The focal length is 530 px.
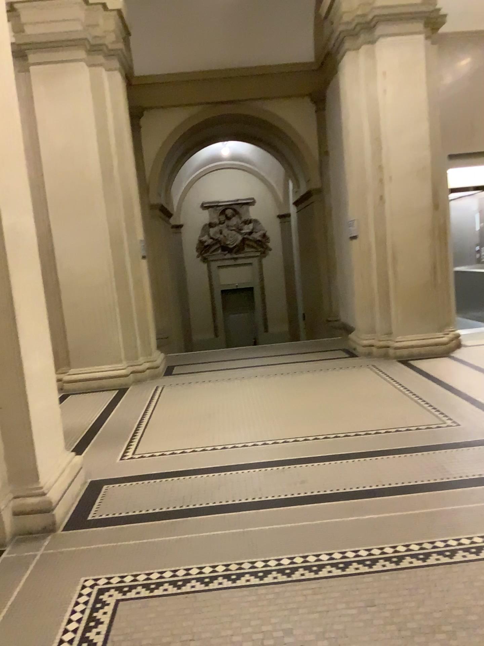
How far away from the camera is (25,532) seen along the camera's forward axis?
3.01m

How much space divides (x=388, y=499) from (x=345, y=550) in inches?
22.7

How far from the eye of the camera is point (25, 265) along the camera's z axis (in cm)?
322

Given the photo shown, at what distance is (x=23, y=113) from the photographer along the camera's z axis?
3.30 metres

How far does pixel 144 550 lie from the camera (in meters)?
2.77

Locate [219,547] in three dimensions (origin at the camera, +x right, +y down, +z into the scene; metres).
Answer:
(-0.11, 1.18, 2.72)

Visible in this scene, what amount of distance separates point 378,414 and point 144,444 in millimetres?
1990

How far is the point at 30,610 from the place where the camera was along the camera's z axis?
233cm

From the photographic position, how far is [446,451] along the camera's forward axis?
368cm

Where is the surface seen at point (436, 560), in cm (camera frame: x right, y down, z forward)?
(89, 112, 244)

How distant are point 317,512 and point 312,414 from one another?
1831 mm

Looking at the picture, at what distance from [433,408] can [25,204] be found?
3.52m

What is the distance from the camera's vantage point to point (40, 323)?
3211 millimetres

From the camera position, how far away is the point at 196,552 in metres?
2.70

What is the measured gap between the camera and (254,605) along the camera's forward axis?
2.25 metres

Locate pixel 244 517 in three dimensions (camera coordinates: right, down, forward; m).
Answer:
(0.02, 1.13, 3.01)

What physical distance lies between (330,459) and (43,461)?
1.90 m

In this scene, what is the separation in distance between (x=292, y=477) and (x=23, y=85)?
3013 mm
